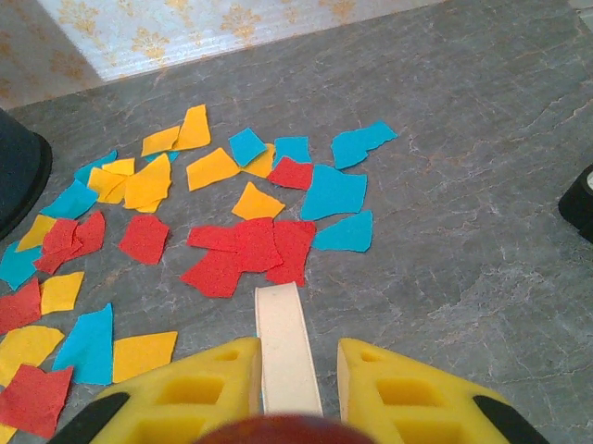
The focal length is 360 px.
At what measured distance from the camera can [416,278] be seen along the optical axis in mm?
313

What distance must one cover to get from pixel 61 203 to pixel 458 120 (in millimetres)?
485

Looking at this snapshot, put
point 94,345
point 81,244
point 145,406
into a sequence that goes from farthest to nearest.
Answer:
point 81,244 > point 94,345 > point 145,406

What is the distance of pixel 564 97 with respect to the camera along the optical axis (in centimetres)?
37.0

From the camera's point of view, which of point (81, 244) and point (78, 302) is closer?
point (78, 302)

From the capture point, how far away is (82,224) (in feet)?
1.411

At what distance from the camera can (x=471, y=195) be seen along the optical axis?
340 millimetres

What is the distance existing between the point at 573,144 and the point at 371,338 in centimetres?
26.8

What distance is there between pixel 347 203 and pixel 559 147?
0.209 m

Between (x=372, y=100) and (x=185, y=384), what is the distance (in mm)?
411

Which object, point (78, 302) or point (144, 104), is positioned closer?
point (78, 302)

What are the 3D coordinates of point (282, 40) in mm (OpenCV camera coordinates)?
(-26, -262, 528)

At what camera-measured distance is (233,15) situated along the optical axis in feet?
1.641

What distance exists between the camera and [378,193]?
0.363 metres

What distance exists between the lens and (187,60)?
556 millimetres

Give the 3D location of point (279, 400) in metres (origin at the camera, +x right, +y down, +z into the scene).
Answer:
(-0.008, 0.073, 0.146)

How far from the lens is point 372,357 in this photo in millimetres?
81
